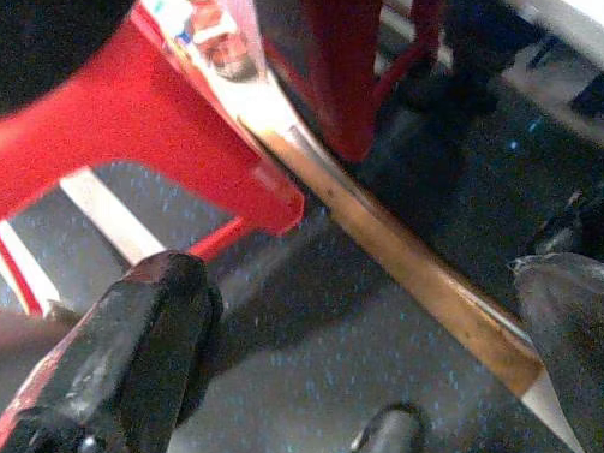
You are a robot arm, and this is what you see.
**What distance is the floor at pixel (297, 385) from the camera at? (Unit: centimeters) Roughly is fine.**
65 centimeters

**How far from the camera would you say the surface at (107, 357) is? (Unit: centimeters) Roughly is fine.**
6 centimeters

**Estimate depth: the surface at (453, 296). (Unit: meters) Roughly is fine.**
0.72 meters

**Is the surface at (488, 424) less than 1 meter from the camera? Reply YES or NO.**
YES

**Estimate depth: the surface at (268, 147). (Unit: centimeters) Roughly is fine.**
77 centimeters

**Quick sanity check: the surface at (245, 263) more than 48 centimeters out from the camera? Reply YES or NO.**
YES

